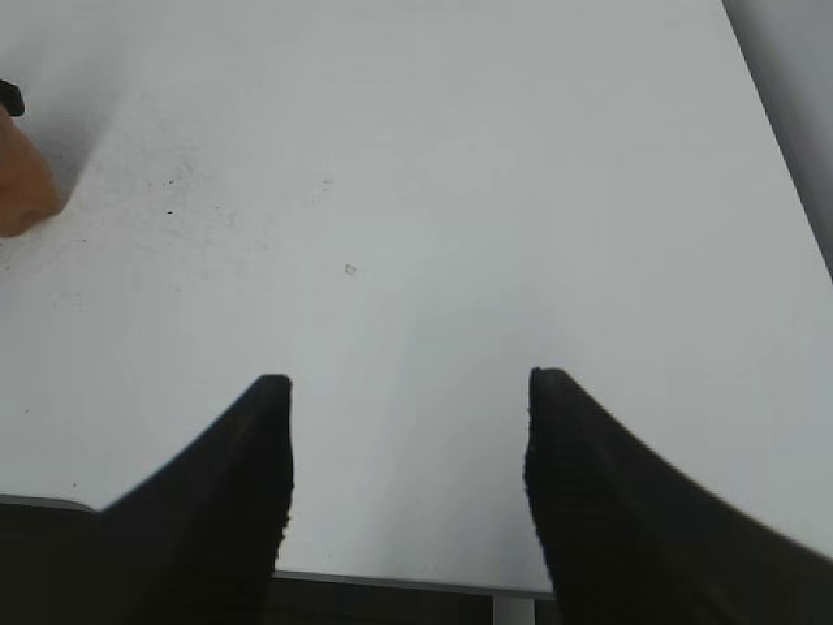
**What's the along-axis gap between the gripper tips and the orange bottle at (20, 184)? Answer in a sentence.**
Counting only the direction the gripper points, the orange bottle at (20, 184) is ahead of the jaw tips by 30.5 cm.

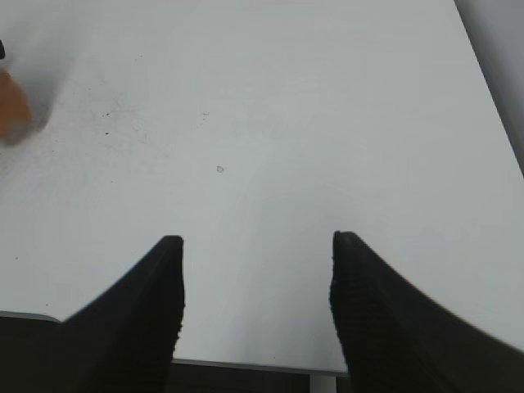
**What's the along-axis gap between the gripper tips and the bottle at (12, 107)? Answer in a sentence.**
Counting only the direction the gripper points, the bottle at (12, 107) is ahead of the jaw tips by 31.0 cm.

